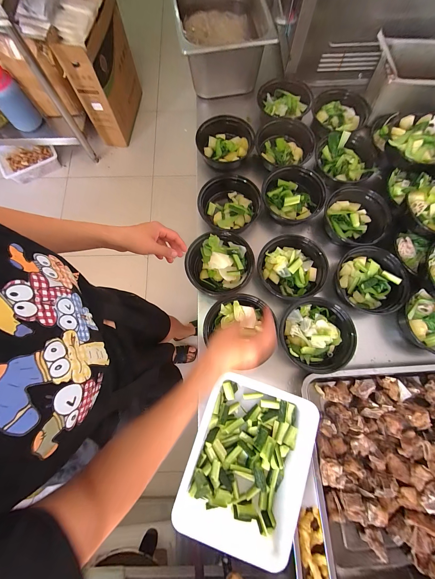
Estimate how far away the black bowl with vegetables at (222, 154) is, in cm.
66.4
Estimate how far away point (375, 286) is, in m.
0.516
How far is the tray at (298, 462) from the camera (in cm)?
44.4
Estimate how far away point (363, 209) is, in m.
0.560
